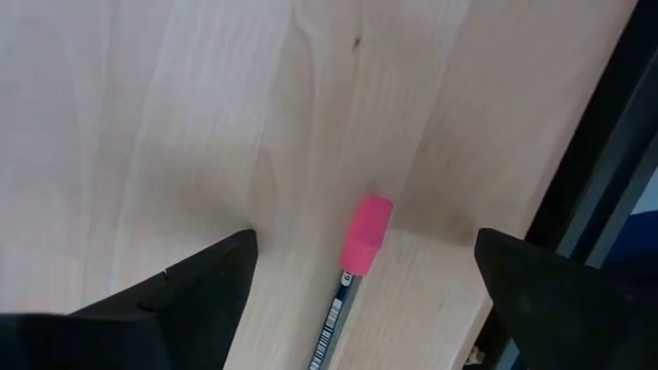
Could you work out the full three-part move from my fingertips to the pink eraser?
0.1 cm to the right, 0.5 cm up and 0.1 cm back
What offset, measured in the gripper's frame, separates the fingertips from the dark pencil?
0.8 cm to the left, 2.5 cm down and 0.0 cm back
